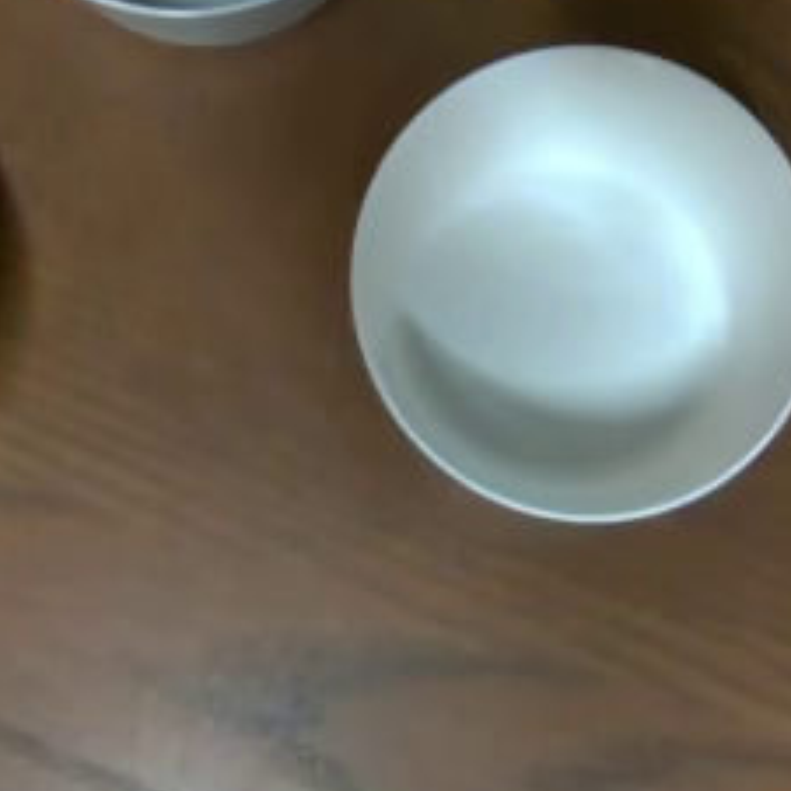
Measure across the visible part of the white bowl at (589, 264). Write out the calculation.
Physical span ≈ 12.0 cm
Edges: (588, 47), (588, 519)
Span in the image = 519 − 47 = 472 px
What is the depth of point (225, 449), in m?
0.32
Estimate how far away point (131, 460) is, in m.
0.32
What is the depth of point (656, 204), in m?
0.32
